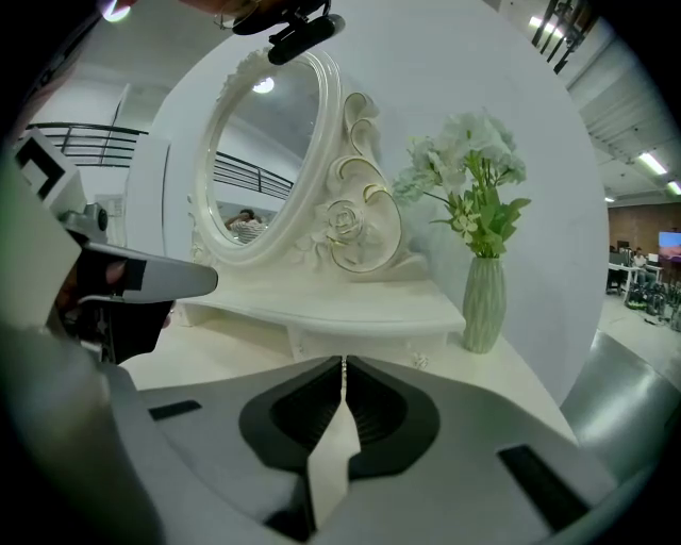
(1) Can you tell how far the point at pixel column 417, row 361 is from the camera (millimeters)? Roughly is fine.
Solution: roughly 130 mm
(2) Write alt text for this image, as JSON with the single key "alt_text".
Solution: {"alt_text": "Fisheye view over a gripper of a white vanity with an ornate mirror and a green vase of white flowers"}
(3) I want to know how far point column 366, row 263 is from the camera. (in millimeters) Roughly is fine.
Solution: roughly 241 mm
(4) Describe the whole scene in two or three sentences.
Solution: A wide-angle view looks past a grey and black gripper at a white vanity with a carved mirror and a light green vase of white flowers. Behind it is a plain white wall, with a black railing off to the left. On the right, the view opens onto a large room with desks, ceiling lights and a screen.
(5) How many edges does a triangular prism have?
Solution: Nine edges
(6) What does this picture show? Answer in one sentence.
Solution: A gripper is in front of a white dressing table that has an ornate mirror and a vase of pale flowers on it.
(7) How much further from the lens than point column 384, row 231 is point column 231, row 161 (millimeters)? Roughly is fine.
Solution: roughly 2740 mm
